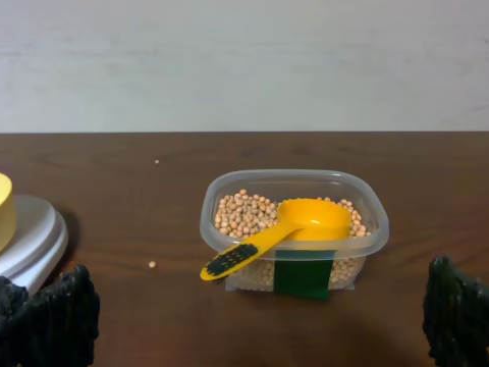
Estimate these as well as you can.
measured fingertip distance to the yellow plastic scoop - 20.4 centimeters
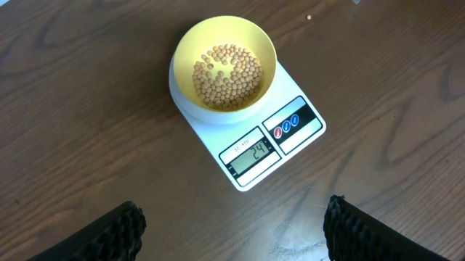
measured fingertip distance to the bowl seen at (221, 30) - 25.6 centimeters
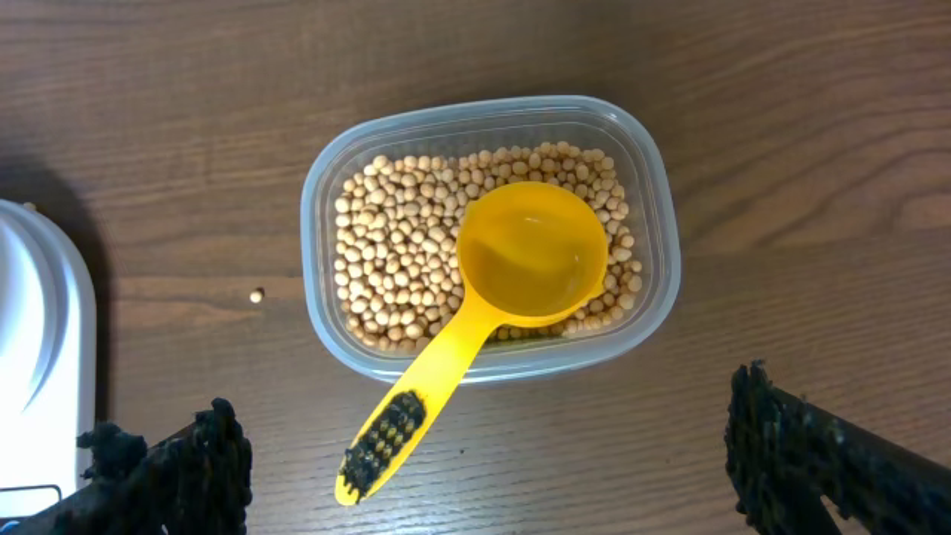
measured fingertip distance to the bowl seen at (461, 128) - 16.0 centimeters
